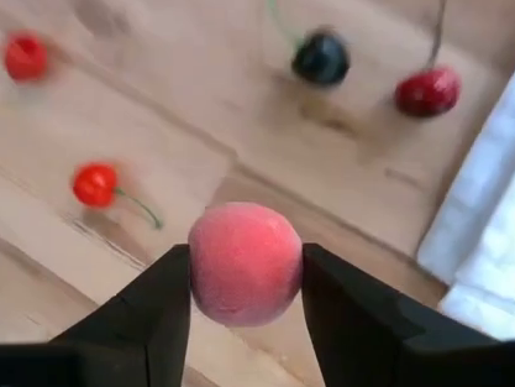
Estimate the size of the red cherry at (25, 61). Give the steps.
Physical span ~ 2.5 cm
Edges: (25, 32), (25, 80)
Span in pixels = 80 - 32 = 48 px
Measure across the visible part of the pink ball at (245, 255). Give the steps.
Physical span ~ 3.1 cm
Edges: (245, 203), (245, 325)
Span in pixels = 325 - 203 = 122 px
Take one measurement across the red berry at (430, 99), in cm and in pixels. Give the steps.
Physical span ~ 1.9 cm
Edges: (421, 72), (435, 115)
Span in pixels = sqrt((435 - 421)**2 + (115 - 72)**2) = 45 px
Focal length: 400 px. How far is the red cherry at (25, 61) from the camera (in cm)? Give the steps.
Distance = focal length * physical span / span in pixels = 400 * 2.5 / 48 = 20.8 cm
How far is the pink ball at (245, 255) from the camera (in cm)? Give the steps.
Distance = focal length * physical span / span in pixels = 400 * 3.1 / 122 = 10.2 cm
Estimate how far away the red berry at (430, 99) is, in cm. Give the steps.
Distance = focal length * physical span / span in pixels = 400 * 1.9 / 45 = 16.9 cm
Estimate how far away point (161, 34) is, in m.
0.204
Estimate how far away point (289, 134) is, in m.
0.199
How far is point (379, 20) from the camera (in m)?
0.176
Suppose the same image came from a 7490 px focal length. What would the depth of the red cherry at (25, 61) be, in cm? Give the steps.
Distance = focal length * physical span / span in pixels = 7490 * 2.5 / 48 = 390.1 cm
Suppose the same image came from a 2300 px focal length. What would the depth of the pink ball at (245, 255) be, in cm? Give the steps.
Distance = focal length * physical span / span in pixels = 2300 * 3.1 / 122 = 58.4 cm
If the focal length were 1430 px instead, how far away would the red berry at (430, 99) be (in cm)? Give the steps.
Distance = focal length * physical span / span in pixels = 1430 * 1.9 / 45 = 60.4 cm
